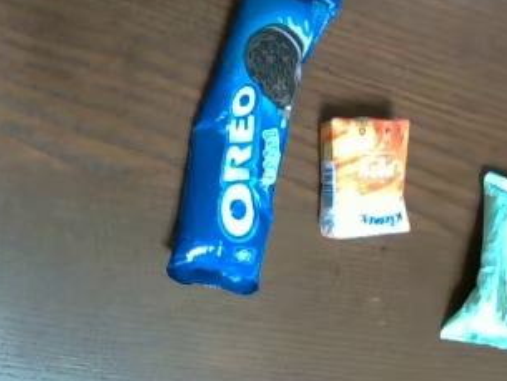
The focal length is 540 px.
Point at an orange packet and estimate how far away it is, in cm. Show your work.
Location: (364, 143)
Edges: (364, 118), (364, 235)
Size in the image = 235 - 118 = 117 px
Actual size ≈ 7.2 cm
Distance = focal length × actual size / size in the image = 540 × 7.2 / 117 = 33.2 cm
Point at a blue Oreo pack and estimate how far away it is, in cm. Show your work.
Location: (290, 7)
Edges: (201, 111), (286, 136)
Size in the image = √((286 - 201)² + (136 - 111)²) = 89 px
Actual size ≈ 5.1 cm
Distance = focal length × actual size / size in the image = 540 × 5.1 / 89 = 30.9 cm
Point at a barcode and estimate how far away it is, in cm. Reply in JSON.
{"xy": [326, 163], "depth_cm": 33.7}
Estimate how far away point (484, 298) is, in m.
0.37
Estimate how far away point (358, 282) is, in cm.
37.3
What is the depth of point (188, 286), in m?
0.34
